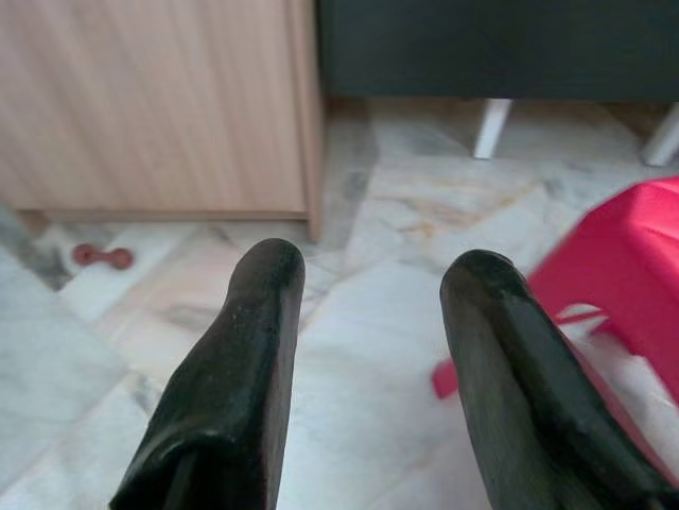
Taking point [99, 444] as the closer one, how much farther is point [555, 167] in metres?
0.350 m
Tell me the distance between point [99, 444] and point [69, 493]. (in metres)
0.065 m
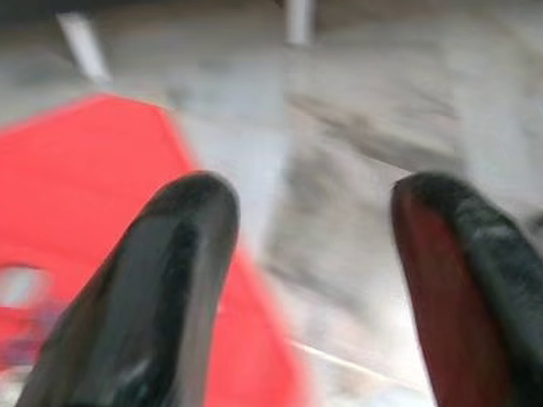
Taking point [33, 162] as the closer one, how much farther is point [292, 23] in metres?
0.641 m
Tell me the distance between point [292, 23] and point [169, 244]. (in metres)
1.007 m
